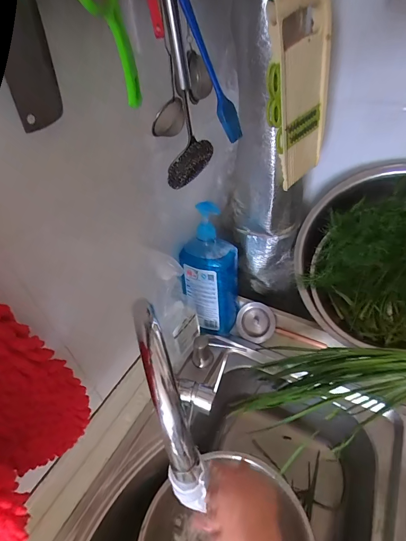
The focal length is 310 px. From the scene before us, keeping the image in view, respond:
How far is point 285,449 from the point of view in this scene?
681mm

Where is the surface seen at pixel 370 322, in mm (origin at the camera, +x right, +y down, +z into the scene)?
(336, 104, 615)

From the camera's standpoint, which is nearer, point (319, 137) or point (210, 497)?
point (210, 497)

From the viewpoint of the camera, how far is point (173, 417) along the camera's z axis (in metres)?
0.27

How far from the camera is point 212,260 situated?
56.8cm

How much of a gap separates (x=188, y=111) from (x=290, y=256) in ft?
1.22

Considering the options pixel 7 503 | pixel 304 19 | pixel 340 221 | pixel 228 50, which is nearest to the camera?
pixel 7 503

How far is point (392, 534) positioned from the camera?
1.423 ft

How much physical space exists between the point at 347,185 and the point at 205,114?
322mm

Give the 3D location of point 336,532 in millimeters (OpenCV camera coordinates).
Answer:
(242, 470, 575)

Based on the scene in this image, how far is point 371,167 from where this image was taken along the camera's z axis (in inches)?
24.30

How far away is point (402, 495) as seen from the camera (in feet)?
1.49

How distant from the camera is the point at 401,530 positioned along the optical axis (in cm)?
43.2

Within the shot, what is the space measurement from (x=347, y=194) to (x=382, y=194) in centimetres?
6.3

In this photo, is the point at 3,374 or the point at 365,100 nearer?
the point at 3,374

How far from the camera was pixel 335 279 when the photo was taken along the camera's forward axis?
1.967ft

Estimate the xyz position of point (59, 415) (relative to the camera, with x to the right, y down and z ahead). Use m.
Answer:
(-0.158, 0.159, 0.357)

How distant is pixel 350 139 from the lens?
27.41 inches

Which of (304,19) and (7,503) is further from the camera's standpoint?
(304,19)

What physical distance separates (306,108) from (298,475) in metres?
0.74

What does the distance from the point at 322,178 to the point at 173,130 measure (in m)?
0.52

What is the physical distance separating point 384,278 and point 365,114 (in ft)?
1.11

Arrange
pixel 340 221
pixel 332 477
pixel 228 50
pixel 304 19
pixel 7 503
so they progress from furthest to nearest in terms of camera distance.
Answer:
pixel 332 477 > pixel 340 221 > pixel 228 50 > pixel 304 19 > pixel 7 503
